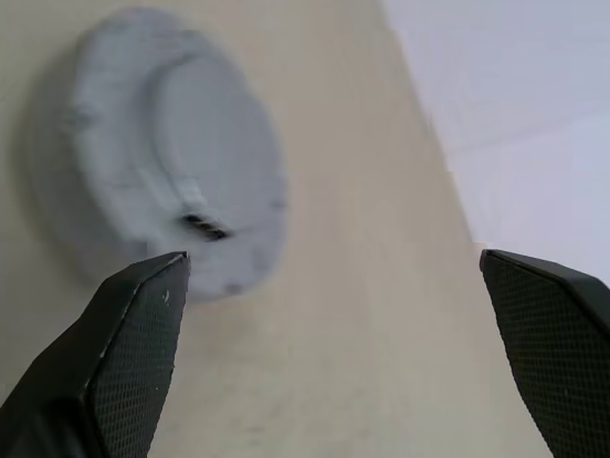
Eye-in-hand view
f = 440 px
[request] Need depth of the closed motor housing at (174, 147) from the camera. I need it in inches. Answer in JSON.
[reply] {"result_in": 4.8}
[request] What's nearer the camera in this picture, the spot at (129, 200) or the spot at (219, 249)? Answer in JSON.
[reply] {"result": "spot at (129, 200)"}
[request] how much farther is the spot at (491, 175) compared to the spot at (162, 201)
I need it in inches. Answer in JSON.
[reply] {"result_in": 22.5}
[request] What is the depth value of the spot at (547, 311), in inches? Answer in JSON.
[reply] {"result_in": 3.0}
[request] Tell me if the spot at (138, 144) is nearer to the camera than 10 inches. Answer in JSON.
[reply] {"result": true}
